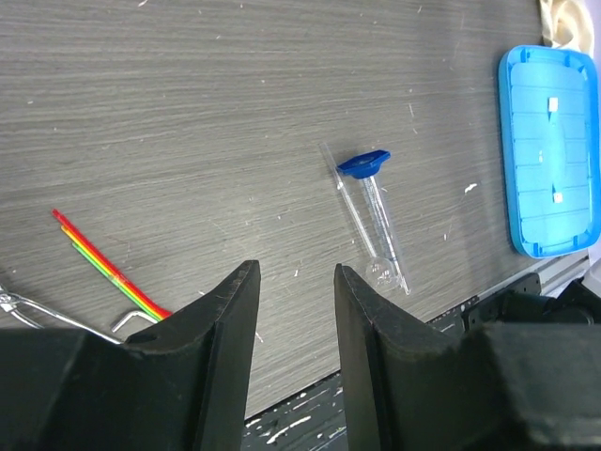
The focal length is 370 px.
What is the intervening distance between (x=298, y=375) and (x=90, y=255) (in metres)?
0.220

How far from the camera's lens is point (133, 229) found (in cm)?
28.8

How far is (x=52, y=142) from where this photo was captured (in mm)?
260

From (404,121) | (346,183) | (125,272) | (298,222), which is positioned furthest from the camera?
(404,121)

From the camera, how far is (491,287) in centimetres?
54.4

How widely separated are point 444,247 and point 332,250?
186 millimetres

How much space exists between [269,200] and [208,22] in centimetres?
16.7

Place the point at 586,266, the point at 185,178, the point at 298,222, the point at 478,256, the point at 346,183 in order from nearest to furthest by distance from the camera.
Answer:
the point at 185,178 < the point at 298,222 < the point at 346,183 < the point at 478,256 < the point at 586,266

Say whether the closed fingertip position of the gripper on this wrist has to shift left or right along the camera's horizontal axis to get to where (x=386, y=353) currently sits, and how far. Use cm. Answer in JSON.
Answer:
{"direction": "right", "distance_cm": 1.7}

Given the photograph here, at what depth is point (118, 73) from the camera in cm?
28.5

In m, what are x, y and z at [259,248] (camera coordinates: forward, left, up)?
(0.345, 0.038, -0.020)

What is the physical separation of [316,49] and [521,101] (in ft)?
1.244

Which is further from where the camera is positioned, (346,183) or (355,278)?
(346,183)

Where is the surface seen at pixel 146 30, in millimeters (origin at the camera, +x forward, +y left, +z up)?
(296, 125, 160)

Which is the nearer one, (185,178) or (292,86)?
(185,178)

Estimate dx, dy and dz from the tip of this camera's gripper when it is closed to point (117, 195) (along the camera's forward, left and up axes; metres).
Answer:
(0.133, 0.139, 0.041)

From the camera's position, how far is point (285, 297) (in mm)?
359

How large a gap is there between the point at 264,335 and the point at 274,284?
0.049m

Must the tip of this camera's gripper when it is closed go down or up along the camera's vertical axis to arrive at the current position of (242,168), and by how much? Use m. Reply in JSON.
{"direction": "up", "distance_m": 0.070}

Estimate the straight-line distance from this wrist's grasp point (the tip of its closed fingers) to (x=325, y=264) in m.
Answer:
0.238

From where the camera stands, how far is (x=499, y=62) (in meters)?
0.568

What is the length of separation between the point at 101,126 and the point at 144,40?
80 mm

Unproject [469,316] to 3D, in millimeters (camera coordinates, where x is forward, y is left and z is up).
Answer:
(501, -231, -122)

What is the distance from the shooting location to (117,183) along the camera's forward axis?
0.926 ft

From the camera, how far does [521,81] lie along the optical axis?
22.52 inches

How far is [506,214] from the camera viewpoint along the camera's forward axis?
1.871 feet

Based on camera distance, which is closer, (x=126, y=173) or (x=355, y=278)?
(x=355, y=278)
